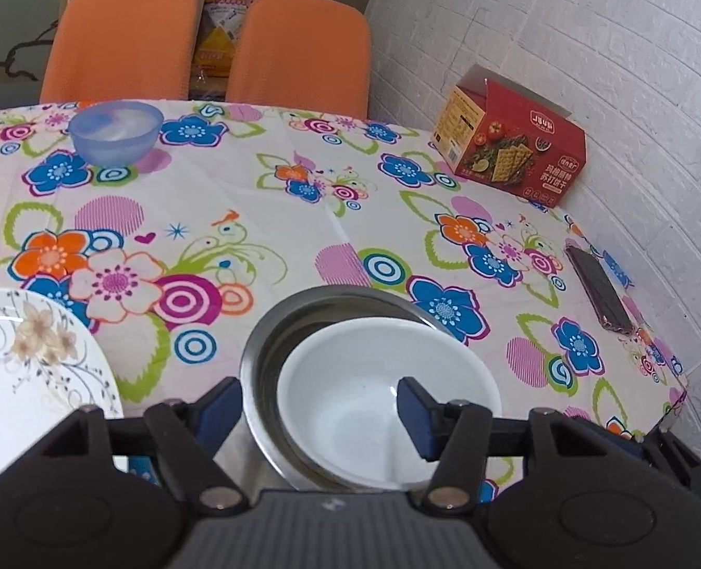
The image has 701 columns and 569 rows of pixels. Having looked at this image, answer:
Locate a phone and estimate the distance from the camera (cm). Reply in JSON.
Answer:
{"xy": [599, 291], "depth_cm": 46.1}

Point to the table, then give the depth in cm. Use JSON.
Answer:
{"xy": [304, 236], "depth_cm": 34.2}

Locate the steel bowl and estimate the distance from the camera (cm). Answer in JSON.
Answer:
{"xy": [273, 330], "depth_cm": 20.9}

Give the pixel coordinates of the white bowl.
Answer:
[367,403]

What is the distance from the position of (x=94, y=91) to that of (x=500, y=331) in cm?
93.2

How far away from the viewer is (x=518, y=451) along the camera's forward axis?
9.3cm

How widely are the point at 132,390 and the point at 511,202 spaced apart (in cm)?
56.5

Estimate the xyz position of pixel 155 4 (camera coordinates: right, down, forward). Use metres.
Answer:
(-0.430, -0.633, 0.617)

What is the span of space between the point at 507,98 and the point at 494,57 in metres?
0.355

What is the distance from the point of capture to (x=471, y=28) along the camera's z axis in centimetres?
77.2

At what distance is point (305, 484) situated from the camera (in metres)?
0.153

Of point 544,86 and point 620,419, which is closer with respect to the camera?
point 620,419

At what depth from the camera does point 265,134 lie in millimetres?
457

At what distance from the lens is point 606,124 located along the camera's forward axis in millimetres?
527

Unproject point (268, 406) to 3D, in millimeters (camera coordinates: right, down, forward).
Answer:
(-39, 58, 177)

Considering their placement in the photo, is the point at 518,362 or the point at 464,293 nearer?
the point at 518,362

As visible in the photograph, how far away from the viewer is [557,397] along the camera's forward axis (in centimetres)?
30.9

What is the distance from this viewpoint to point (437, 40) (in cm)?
88.8

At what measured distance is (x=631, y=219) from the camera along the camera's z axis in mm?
512

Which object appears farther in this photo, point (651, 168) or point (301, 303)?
point (651, 168)

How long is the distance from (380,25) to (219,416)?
1.384 m
